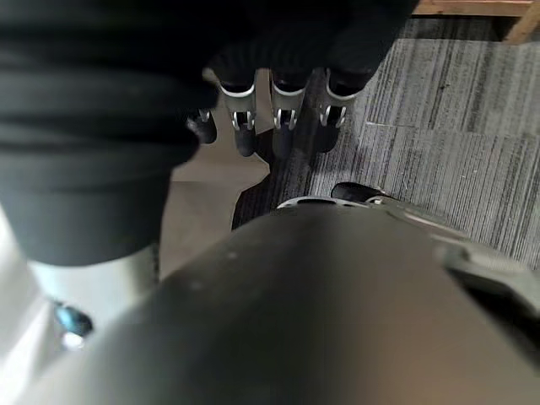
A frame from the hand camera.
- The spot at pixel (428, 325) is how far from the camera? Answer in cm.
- 6.7 cm.
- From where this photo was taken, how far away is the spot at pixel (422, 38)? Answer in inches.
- 20.9 in.
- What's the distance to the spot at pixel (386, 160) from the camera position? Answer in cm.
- 55.3 cm.
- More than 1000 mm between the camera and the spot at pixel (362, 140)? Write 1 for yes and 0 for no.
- 0
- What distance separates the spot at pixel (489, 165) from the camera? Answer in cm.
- 49.6 cm.
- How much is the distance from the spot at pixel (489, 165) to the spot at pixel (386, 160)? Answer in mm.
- 186 mm.
